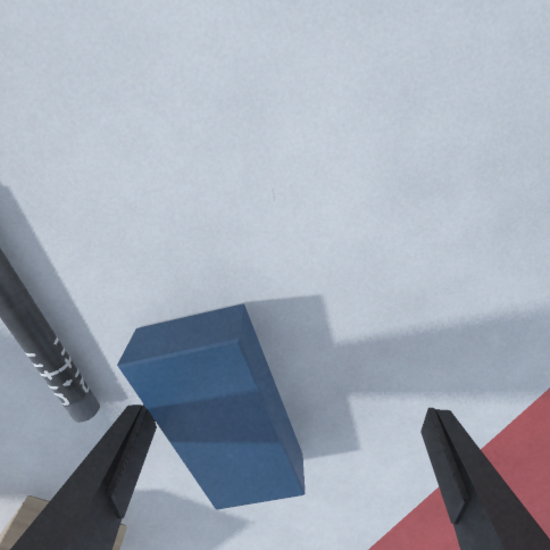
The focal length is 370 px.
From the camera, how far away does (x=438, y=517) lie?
18.1 cm

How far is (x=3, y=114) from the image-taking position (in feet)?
0.292

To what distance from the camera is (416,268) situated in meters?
0.108

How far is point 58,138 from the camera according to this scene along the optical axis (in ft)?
0.300

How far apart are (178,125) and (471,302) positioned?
0.318 feet

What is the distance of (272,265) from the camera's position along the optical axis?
0.108m

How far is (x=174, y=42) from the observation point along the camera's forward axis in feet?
0.268

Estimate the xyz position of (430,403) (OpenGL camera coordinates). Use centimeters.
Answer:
(5.8, -4.9, -13.6)

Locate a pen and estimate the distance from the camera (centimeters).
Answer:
(27,322), 10.9 centimeters

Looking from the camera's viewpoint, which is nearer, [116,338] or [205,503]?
[116,338]

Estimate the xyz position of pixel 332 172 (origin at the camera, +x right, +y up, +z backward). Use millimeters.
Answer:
(15, 26, -94)

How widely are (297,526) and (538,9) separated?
0.696ft

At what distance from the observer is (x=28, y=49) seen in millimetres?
83

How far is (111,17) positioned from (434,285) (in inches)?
4.07

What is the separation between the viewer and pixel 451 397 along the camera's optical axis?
13.4cm

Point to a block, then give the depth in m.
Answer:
(217, 406), 0.111 m

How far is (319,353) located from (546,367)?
8.1 centimetres
